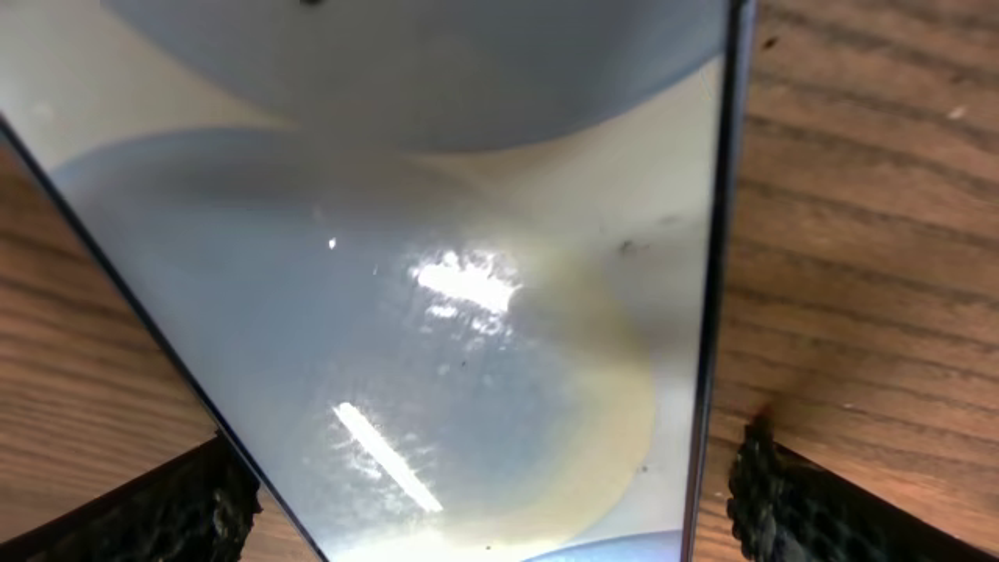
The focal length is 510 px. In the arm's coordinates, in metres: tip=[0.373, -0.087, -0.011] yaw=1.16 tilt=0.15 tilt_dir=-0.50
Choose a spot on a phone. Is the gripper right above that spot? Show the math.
Phone: pixel (391, 192)
Where the gripper would land: (495, 461)
Offset right in the image ≈ -0.013 m
Offset up in the image ≈ 0.055 m
Image right, in the arm's axes = (cos(yaw), sin(yaw)) = (cos(1.16), sin(1.16)) = (0.399, 0.917)
Image up, in the arm's axes = (-sin(yaw), cos(yaw)) = (-0.917, 0.399)
Move = offset right × image right + offset up × image up = -0.013 × (0.399, 0.917) + 0.055 × (-0.917, 0.399) = (-0.056, 0.010) m
New position = tip + move = (0.373, -0.087) + (-0.056, 0.010) = (0.317, -0.077) m
Distance to move = √((-0.056)² + 0.010²) = 0.057 m
Lined up (within 0.02 m)? 0.057 ≥ 0.02, so no
